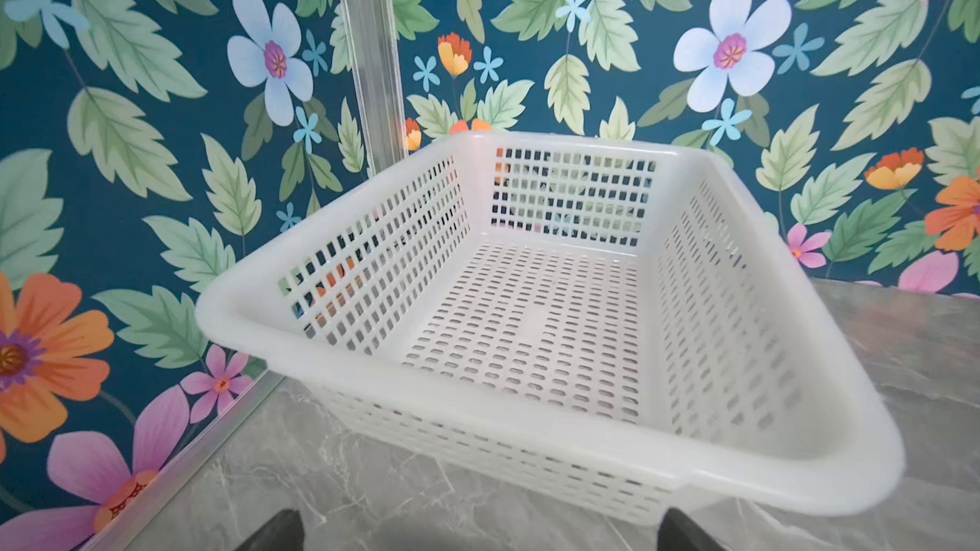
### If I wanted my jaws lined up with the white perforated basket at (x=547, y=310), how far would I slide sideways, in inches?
right 2.4

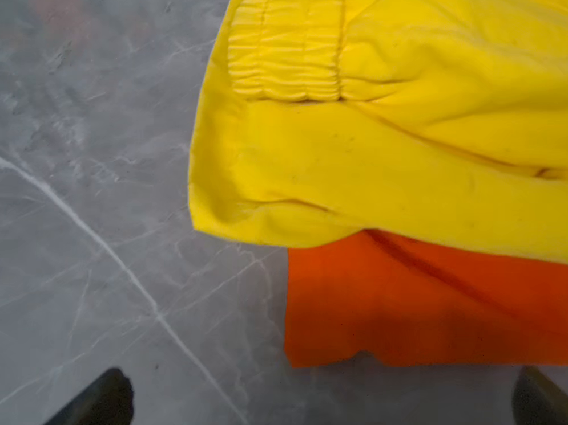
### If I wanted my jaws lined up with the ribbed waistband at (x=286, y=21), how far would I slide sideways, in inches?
left 0.4

